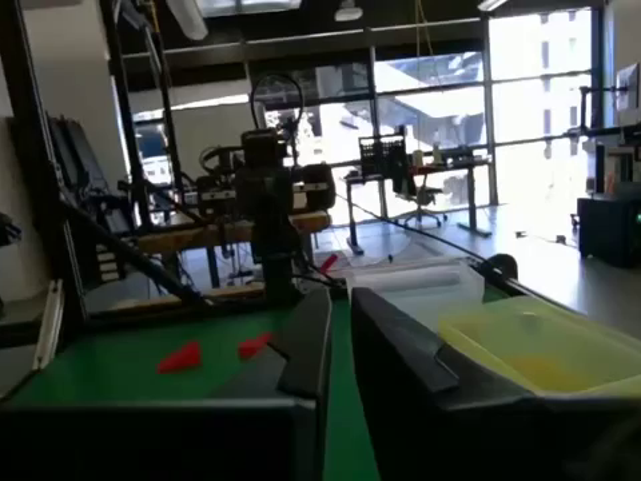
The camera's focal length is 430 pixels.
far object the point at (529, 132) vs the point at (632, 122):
the point at (529, 132)
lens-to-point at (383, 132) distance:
15.0 feet
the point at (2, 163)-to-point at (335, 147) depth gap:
5.2 feet
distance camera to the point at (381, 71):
14.8 feet
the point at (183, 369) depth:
1.9 feet
